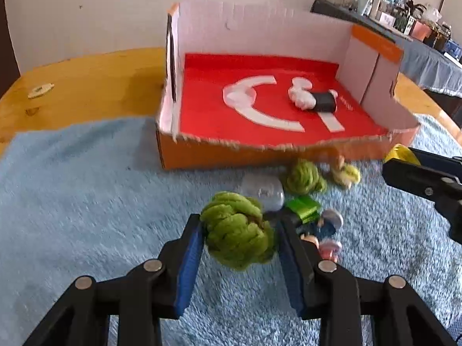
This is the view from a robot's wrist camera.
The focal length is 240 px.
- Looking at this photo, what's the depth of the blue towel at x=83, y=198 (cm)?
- About 17.6 centimetres from the camera.
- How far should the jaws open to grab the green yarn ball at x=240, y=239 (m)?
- 0.029 metres or so.
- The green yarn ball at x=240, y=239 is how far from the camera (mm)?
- Looks like 103 millimetres.
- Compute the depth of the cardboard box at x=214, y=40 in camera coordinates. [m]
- 0.319 metres from the camera.
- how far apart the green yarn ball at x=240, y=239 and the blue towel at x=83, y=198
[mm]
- 155 millimetres or so.
